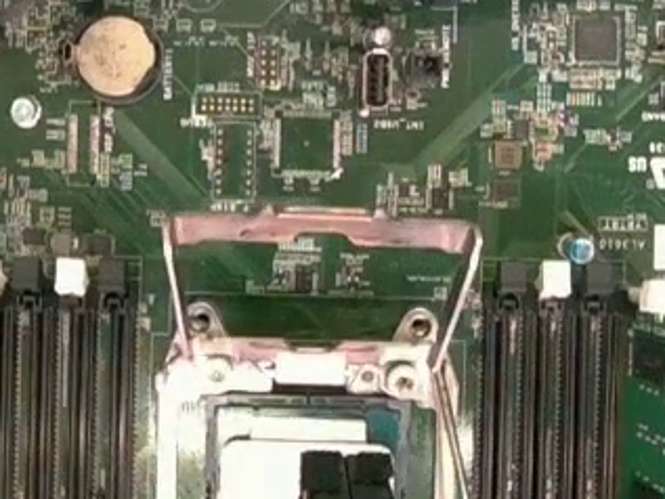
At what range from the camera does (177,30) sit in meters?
0.21

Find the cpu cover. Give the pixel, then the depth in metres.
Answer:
[324,225], 0.208 metres

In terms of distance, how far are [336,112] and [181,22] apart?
0.05 meters

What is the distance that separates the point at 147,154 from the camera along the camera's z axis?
209 millimetres

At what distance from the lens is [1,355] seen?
0.21 m

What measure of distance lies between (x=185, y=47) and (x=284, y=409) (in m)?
0.09

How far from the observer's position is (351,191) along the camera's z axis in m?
0.21

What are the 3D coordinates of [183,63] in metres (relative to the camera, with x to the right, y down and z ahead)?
(-0.038, -0.047, 0.208)

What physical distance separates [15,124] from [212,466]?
0.326ft

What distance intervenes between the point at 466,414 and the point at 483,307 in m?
0.03

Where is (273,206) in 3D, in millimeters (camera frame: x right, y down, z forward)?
(-15, -11, 209)

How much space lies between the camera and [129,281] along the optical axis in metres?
0.21

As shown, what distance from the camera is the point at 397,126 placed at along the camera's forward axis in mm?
212

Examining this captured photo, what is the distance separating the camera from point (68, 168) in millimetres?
208

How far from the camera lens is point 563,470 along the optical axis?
218mm
